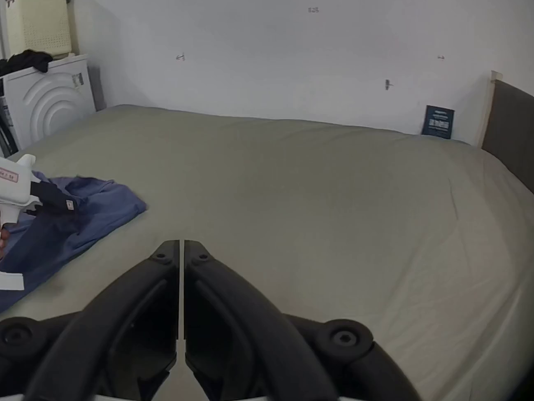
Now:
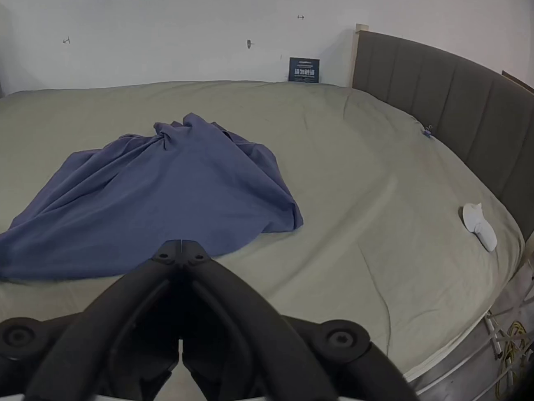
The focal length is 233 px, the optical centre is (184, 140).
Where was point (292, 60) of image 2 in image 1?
[428, 109]
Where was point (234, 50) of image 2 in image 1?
[370, 90]
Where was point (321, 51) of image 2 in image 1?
[456, 100]
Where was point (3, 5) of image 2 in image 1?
[108, 11]
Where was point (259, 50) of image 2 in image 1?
[397, 94]
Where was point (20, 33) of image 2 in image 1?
[128, 44]
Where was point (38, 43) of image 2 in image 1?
[147, 57]
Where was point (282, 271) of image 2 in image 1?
out of view
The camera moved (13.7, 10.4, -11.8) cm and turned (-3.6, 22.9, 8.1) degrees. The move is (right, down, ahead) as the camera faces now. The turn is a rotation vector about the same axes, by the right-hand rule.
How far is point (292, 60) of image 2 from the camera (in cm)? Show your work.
Match in image 1: (428, 109)
Lens distortion: too large to triangulate
Depth ≈ 110.0 cm
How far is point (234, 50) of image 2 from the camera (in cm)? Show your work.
Match in image 1: (370, 90)
Lens distortion: too large to triangulate
Depth ≈ 110.7 cm
